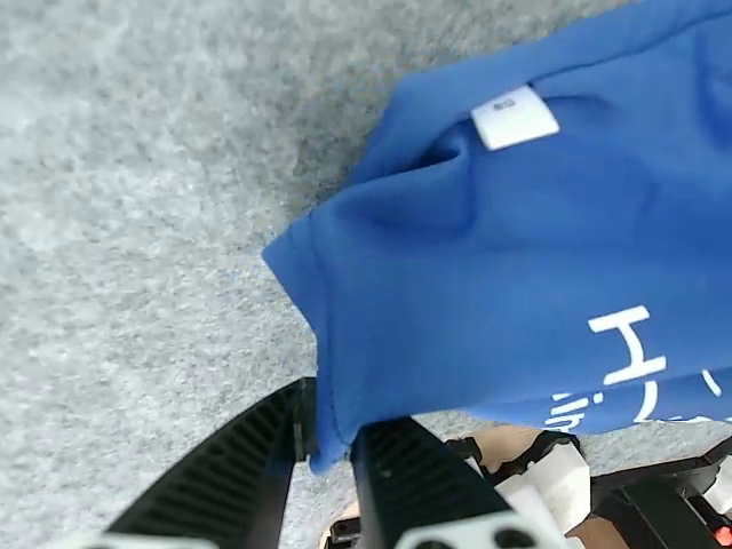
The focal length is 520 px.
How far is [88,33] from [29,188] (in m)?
0.038

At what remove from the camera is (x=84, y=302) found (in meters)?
0.139

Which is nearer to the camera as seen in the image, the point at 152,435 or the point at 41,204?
the point at 41,204

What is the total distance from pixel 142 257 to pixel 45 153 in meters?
0.033

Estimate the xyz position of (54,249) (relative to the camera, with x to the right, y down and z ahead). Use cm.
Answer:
(-7.3, -0.5, 12.7)

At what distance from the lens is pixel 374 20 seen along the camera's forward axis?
108 millimetres

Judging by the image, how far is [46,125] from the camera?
0.352 feet

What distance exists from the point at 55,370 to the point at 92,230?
0.173 ft

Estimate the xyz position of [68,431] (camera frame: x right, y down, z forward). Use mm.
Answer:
(-94, 53, 171)

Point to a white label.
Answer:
(515, 118)

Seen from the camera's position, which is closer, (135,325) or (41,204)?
(41,204)

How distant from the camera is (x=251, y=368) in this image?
0.173m

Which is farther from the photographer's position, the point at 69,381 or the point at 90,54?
the point at 69,381

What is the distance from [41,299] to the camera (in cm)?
13.5

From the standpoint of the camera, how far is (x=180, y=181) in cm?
12.2

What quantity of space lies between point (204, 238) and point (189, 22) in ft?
0.171

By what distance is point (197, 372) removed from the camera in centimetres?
16.7

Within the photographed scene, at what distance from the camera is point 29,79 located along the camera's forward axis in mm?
101
